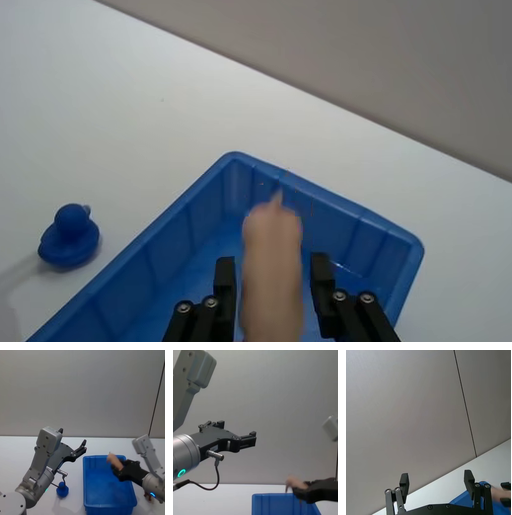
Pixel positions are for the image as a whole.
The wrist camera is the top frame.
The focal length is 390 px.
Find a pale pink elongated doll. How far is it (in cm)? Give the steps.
Pixel: (271, 233)
Edges: (242, 271), (301, 271)
Size in the image = 301 - 242 = 59 px
True size: about 2.6 cm
Distance = focal length * true size / size in the image = 390 * 2.6 / 59 = 17.2 cm
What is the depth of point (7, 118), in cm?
46.7
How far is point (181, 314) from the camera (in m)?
0.146
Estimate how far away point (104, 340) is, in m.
0.272
